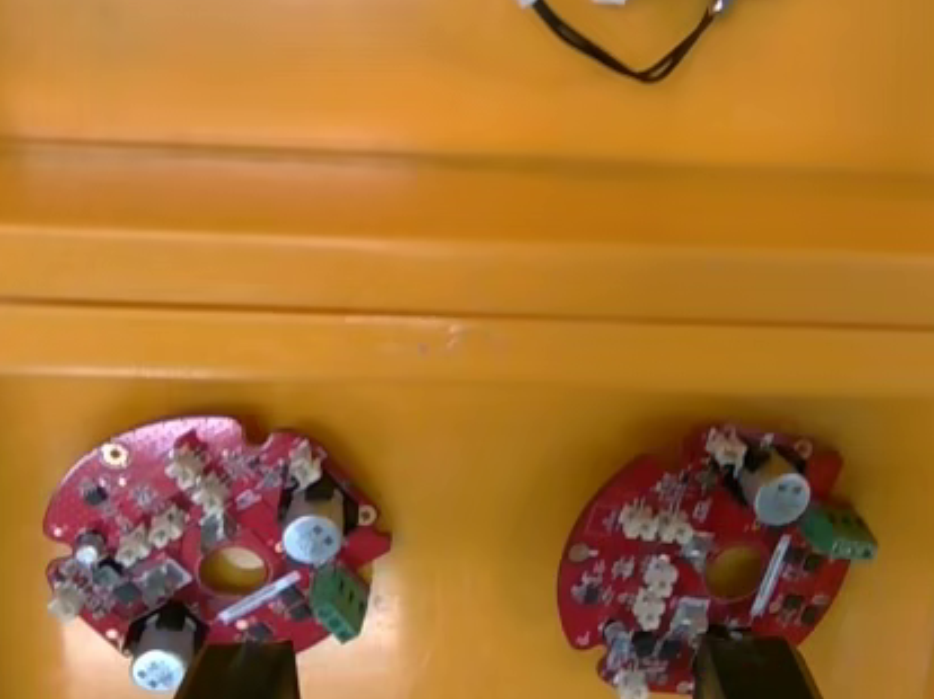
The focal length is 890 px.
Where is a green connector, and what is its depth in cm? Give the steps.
Position in the image: (335, 598)
Endpoints: (310, 596), (363, 609)
Size in pixels = √((363 - 310)² + (609 - 596)²) = 55 px
True size ≈ 1.6 cm
Distance = focal length · true size / size in pixels = 890 · 1.6 / 55 = 25.9 cm
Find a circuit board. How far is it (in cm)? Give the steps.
Position in the image: (650, 564)
Endpoints: (562, 622), (834, 495)
Size in pixels = √((834 - 562)² + (622 - 495)²) = 300 px
True size ≈ 8.8 cm
Distance = focal length · true size / size in pixels = 890 · 8.8 / 300 = 26.1 cm
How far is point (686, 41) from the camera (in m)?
0.223
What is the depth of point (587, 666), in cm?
27.6
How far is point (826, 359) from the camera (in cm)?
18.2
